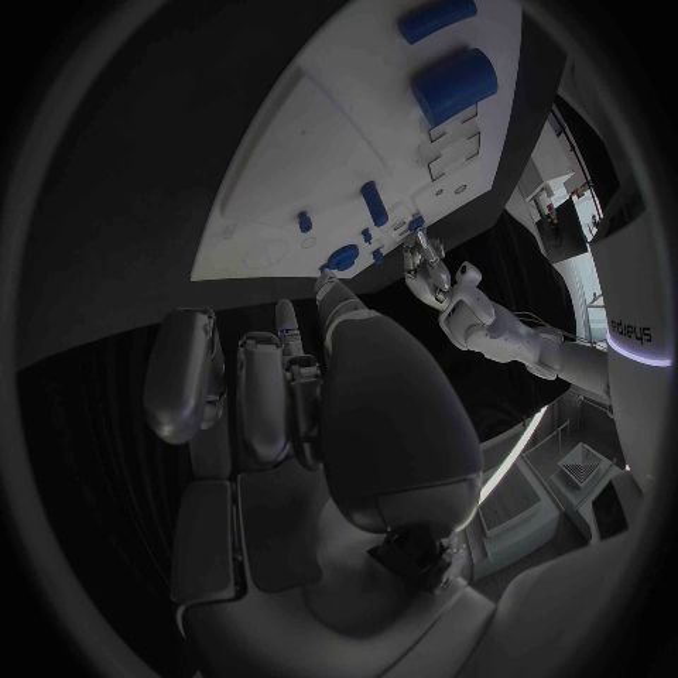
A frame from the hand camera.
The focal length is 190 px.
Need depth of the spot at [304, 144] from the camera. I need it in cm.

about 10.5 cm

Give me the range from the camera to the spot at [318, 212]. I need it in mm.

about 183 mm

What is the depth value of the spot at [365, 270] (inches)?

about 20.6 in

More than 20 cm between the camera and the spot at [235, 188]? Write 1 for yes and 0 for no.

0

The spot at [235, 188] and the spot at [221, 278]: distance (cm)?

about 15.7 cm

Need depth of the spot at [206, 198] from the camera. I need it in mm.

about 124 mm

